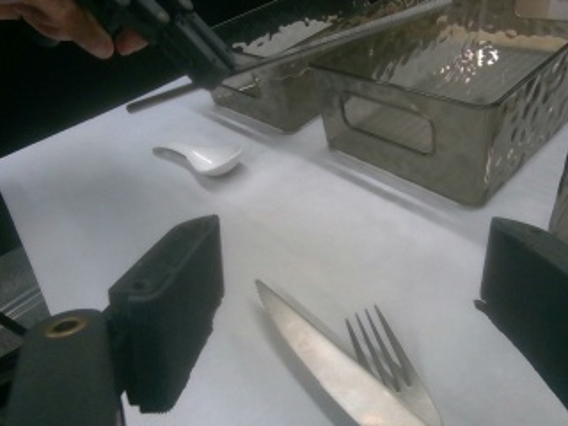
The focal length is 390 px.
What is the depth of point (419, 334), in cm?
20.1
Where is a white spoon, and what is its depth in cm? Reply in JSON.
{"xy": [212, 157], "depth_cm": 35.2}
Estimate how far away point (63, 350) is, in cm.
5.6
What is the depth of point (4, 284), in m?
1.281
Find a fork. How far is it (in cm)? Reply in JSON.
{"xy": [394, 373], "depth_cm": 18.6}
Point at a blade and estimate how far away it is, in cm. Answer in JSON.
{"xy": [361, 394], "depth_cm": 17.1}
